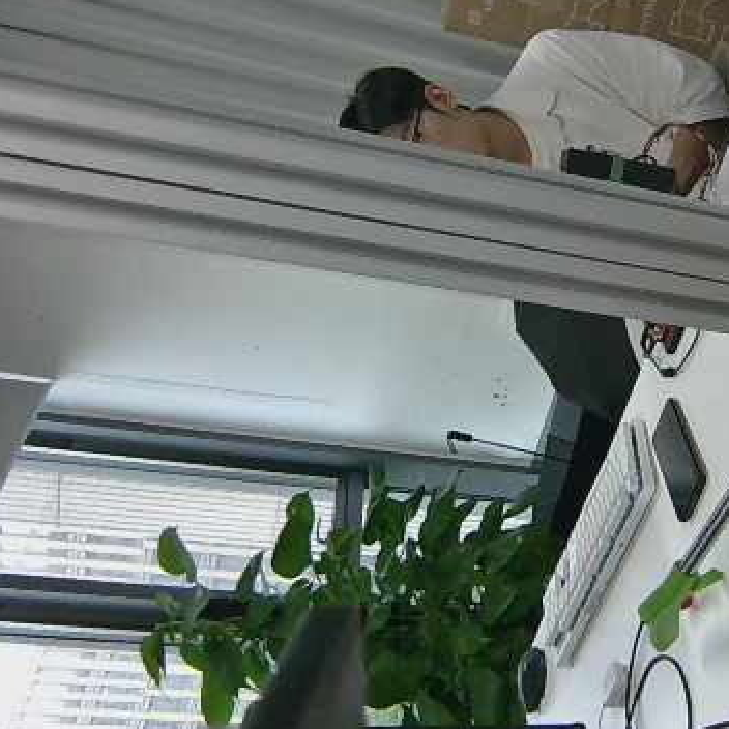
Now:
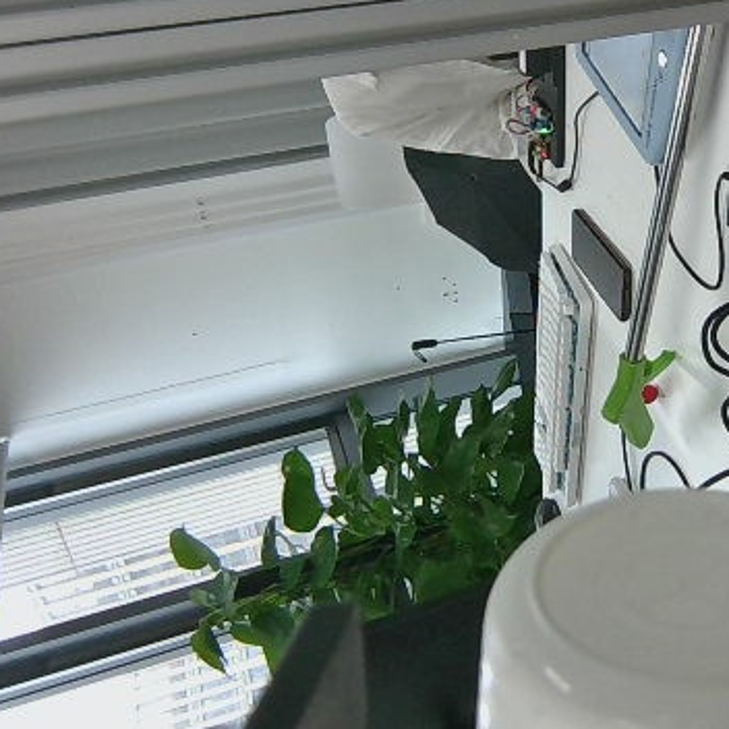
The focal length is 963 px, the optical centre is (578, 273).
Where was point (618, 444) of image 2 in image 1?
[632, 631]
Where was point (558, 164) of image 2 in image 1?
[669, 350]
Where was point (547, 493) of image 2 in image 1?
[539, 644]
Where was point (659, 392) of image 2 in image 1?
[693, 604]
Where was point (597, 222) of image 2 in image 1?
[688, 419]
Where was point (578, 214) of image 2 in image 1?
[672, 403]
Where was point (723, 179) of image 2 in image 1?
out of view
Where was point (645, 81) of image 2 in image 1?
out of view
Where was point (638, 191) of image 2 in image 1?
out of view
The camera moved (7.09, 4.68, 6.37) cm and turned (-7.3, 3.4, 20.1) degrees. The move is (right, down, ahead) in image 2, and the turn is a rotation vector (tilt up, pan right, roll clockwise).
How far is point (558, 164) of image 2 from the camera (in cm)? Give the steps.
In image 1: (669, 350)
Lens distortion: small
With the camera's turn undone = (669, 350) rotated by (7.3, -3.4, -20.1) degrees = (612, 204)
Parallax in x = 612 - 558 = 54 px
Pixels from centre = 612 - 578 = 34 px
Depth = (focal length · move right - pixels from centre · move ahead) / parallax = (963 · 7.09 - 34 · 6.37) / 54 = (6827.67 - 216.58) / 54 = 6611.09 / 54 = 122.4 cm
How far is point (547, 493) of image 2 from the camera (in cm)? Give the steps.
In image 1: (539, 644)
Lens distortion: small
With the camera's turn undone = (539, 644) rotated by (7.3, -3.4, -20.1) degrees = (590, 512)
Parallax in x = 590 - 547 = 43 px
Pixels from centre = 590 - 578 = 12 px
Depth = (focal length · move right - pixels from centre · move ahead) / parallax = (963 · 7.09 - 12 · 6.37) / 43 = (6827.67 - 76.44) / 43 = 6751.23 / 43 = 157.0 cm
